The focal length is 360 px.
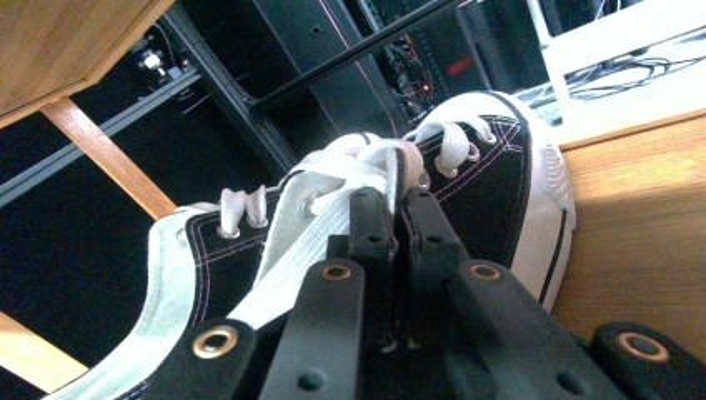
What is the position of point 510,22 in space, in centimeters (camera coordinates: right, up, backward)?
(66.4, 74.6, -150.1)

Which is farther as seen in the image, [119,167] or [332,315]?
[119,167]

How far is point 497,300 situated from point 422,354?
2.6cm

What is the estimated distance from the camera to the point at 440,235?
0.083 meters

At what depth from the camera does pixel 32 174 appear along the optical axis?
26.29 inches

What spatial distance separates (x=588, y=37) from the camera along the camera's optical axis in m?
1.329

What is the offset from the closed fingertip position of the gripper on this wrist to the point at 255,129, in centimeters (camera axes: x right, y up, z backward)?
(-27.2, 20.6, -88.0)

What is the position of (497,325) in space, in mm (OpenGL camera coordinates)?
(24, -20, -59)

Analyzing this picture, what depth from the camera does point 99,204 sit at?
2.435 feet

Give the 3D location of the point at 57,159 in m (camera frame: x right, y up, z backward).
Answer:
(-0.570, 0.081, -0.694)

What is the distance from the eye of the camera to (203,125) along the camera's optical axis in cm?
95.3

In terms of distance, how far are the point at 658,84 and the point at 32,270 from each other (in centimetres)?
204.5

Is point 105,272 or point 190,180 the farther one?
point 190,180

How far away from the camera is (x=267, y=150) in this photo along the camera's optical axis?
1018 mm

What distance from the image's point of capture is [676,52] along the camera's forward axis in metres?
1.514

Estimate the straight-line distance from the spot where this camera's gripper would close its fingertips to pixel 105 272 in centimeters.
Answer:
83.3

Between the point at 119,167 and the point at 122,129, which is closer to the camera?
the point at 119,167

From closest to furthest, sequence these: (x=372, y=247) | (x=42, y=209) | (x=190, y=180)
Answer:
(x=372, y=247) < (x=42, y=209) < (x=190, y=180)

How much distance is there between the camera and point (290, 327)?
2.34 inches

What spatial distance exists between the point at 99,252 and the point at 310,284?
2.783 feet

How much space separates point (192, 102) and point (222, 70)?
4.44 inches

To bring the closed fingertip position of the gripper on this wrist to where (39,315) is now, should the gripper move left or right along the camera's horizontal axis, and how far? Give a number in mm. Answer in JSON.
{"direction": "left", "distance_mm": 587}

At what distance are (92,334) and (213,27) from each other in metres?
0.764

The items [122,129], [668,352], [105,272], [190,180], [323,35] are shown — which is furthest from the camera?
[323,35]

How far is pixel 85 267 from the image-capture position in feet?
2.372

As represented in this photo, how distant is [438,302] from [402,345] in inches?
0.53

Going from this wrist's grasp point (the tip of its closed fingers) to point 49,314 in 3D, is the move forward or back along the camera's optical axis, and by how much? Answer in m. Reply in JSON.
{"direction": "forward", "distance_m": 0.562}
